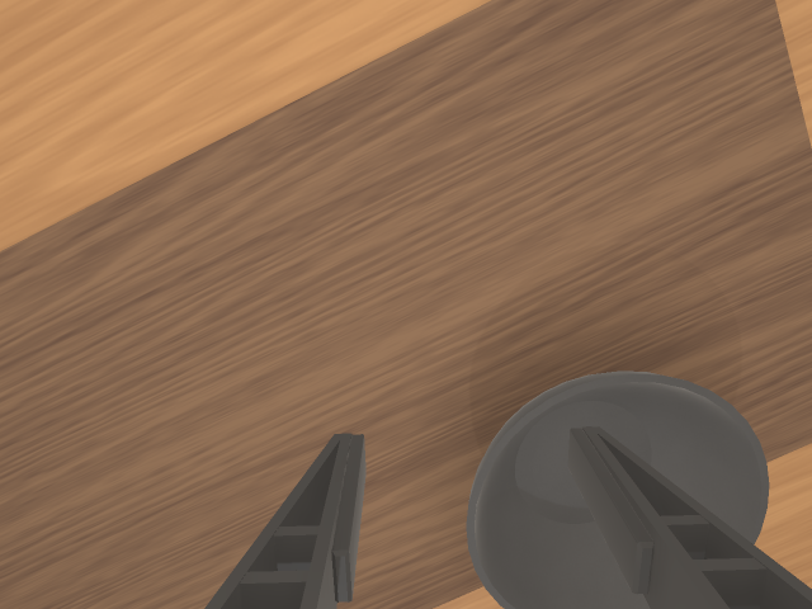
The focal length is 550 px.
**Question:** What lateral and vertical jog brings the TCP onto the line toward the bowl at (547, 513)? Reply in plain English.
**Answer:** Slide 5.3 centimetres to the right and 10.5 centimetres down.

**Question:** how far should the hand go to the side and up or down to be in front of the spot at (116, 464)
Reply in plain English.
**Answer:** 13.1 centimetres to the left and 7.6 centimetres down in the gripper frame.

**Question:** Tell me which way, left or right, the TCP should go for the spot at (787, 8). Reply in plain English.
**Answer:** Should be right.

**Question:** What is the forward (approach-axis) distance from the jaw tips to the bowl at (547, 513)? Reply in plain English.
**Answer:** Close to 12.1 centimetres.

